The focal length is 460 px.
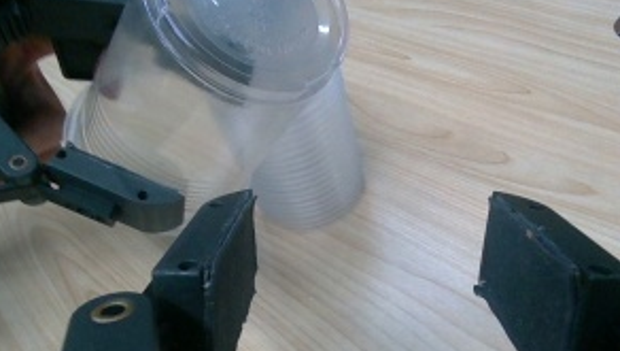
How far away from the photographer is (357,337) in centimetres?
22.8

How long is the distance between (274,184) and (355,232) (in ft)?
0.184

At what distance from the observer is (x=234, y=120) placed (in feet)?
0.370

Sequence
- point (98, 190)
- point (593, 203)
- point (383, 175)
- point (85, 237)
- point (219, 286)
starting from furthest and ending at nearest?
point (85, 237) → point (383, 175) → point (593, 203) → point (98, 190) → point (219, 286)

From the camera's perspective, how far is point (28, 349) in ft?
0.873

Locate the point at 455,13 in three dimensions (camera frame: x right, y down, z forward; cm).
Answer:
(12.5, -13.8, 40.1)

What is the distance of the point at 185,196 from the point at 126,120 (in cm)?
3.1

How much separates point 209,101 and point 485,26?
33.5cm

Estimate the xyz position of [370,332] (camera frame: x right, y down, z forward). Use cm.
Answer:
(3.1, 8.0, 22.8)

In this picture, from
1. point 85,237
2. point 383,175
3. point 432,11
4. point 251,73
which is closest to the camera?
point 251,73

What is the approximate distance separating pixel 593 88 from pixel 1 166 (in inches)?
13.05

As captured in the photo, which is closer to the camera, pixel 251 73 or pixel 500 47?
pixel 251 73

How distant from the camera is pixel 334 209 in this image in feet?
0.898

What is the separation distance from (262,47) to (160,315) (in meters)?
0.062

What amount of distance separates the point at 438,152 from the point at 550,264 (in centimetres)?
23.0

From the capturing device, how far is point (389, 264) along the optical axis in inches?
9.91

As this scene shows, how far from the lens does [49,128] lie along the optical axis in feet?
0.672

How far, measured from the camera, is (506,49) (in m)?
0.353

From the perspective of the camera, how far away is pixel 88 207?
0.469ft

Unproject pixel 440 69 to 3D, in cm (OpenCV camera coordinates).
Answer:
(10.0, -8.1, 35.6)

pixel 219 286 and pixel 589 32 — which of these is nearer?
pixel 219 286

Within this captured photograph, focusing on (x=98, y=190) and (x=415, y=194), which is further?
(x=415, y=194)

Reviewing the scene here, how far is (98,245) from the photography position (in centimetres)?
30.9
